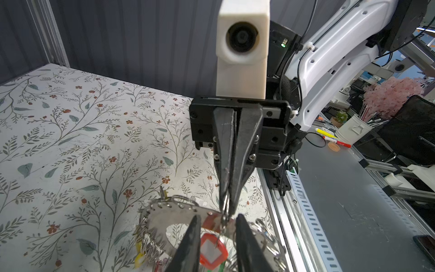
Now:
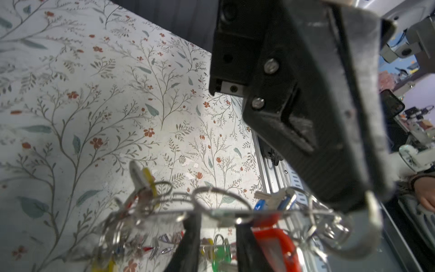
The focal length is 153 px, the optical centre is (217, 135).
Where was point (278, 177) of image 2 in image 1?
[287, 208]
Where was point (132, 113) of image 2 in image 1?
[153, 166]
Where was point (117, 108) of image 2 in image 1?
[142, 164]
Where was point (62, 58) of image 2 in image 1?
[106, 134]
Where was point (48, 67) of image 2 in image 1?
[98, 142]
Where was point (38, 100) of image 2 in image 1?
[91, 167]
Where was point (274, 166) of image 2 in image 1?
[282, 197]
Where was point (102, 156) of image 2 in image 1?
[131, 203]
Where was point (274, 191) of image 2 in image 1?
[283, 222]
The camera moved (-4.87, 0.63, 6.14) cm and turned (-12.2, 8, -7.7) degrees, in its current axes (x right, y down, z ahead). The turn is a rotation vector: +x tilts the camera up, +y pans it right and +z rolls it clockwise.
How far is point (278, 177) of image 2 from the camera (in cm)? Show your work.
Same point in image 1: (287, 208)
Lens distortion: small, but non-square pixels can throw off triangulation
Depth by eye ≈ 37.4 cm
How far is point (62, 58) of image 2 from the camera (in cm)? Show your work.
Same point in image 1: (106, 134)
Lens distortion: small, but non-square pixels can throw off triangulation
Depth by eye ≈ 26.9 cm
